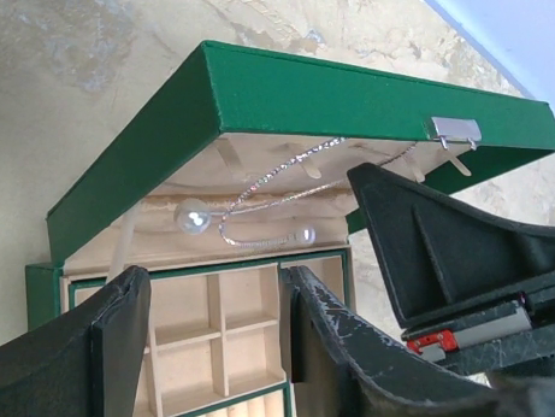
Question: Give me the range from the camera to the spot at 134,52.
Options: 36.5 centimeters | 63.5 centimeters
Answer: 36.5 centimeters

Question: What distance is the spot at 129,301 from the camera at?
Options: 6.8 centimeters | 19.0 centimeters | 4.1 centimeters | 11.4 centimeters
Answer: 11.4 centimeters

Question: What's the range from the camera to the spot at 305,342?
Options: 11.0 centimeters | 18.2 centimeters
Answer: 11.0 centimeters

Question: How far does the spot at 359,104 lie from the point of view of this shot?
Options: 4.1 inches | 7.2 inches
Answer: 7.2 inches

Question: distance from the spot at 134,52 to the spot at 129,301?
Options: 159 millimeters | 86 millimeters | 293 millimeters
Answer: 293 millimeters

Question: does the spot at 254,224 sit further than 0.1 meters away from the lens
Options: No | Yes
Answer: Yes

